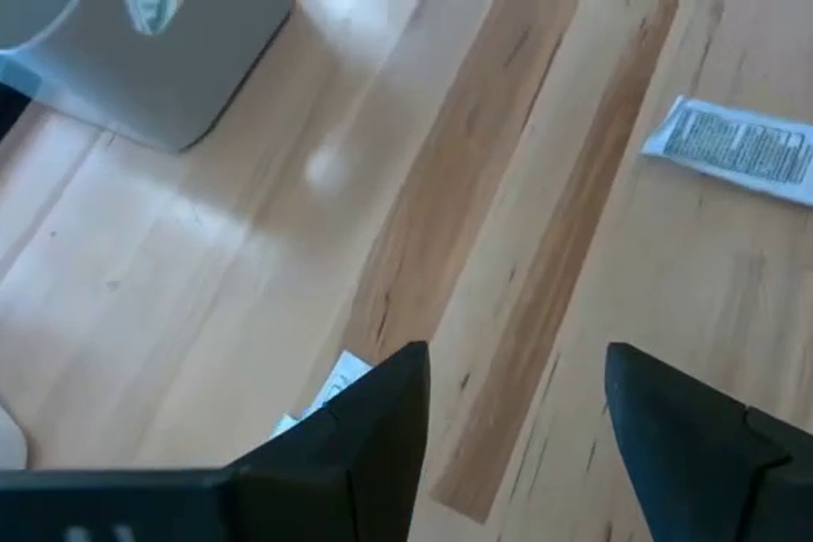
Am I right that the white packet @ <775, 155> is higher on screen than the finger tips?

Yes.

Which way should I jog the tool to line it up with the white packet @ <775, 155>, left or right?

Looks like right.

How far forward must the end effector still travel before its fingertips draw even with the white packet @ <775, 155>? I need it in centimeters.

Something like 8.5 centimeters.

